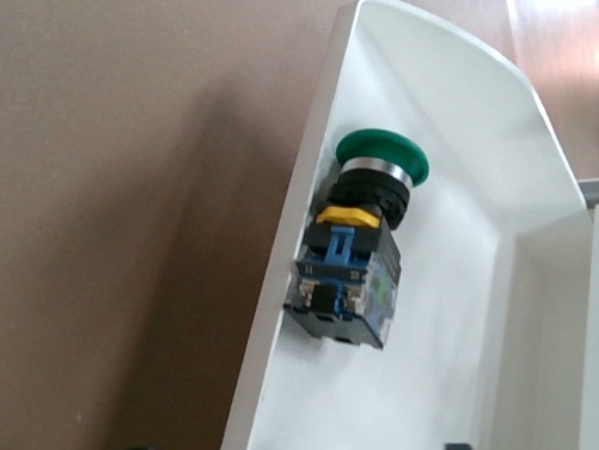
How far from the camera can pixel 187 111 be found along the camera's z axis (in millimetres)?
259

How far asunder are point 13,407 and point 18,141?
0.304 feet

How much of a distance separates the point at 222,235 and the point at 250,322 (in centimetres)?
4.9

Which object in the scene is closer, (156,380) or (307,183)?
(307,183)

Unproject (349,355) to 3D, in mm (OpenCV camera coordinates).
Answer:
(22, 57, 234)

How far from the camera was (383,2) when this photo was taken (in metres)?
0.23

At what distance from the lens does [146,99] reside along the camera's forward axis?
0.24 meters

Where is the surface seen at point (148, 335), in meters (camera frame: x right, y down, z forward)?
(-0.065, 0.048, 0.237)

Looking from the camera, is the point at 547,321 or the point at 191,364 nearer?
the point at 191,364

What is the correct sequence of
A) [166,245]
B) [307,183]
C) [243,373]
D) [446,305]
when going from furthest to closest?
1. [446,305]
2. [166,245]
3. [307,183]
4. [243,373]

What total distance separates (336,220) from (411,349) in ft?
0.34

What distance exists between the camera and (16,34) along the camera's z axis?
0.20m

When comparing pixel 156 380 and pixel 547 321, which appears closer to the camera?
pixel 156 380

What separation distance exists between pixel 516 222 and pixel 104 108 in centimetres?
25.1

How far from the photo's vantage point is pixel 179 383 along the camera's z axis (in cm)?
24.9

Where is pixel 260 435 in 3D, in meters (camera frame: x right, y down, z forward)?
(-0.014, 0.076, 0.194)

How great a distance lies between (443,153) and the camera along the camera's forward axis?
29.5cm

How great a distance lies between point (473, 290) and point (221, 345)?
14.6cm

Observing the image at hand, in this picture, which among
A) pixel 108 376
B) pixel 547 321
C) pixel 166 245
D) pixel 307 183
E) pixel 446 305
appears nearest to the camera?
pixel 307 183

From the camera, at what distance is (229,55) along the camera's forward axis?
11.10 inches

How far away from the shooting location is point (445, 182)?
298 millimetres

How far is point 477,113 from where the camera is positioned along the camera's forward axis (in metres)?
0.28

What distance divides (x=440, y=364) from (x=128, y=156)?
0.18 m
